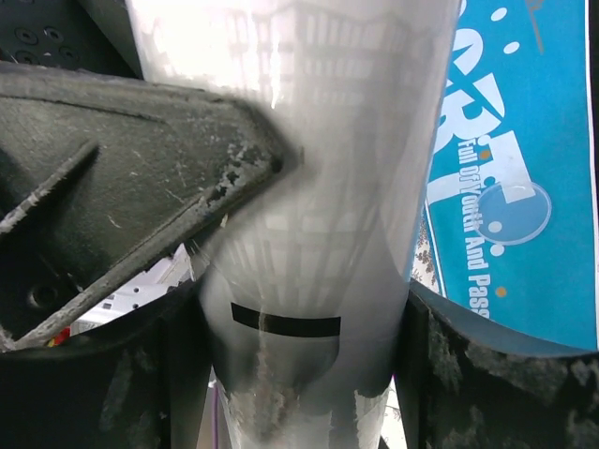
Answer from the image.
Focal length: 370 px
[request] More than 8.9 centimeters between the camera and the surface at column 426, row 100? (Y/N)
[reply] N.
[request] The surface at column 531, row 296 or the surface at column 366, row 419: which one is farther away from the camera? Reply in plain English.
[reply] When the surface at column 531, row 296 and the surface at column 366, row 419 are compared by camera distance, the farther is the surface at column 531, row 296.
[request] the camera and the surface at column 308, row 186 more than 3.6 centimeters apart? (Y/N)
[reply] Y.
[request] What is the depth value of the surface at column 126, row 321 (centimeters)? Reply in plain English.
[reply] The distance between the lens and the surface at column 126, row 321 is 8.9 centimeters.
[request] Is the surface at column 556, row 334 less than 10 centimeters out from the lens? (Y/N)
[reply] N.
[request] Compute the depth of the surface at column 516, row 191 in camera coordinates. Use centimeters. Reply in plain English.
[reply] In this image, the depth of the surface at column 516, row 191 is roughly 34.1 centimeters.
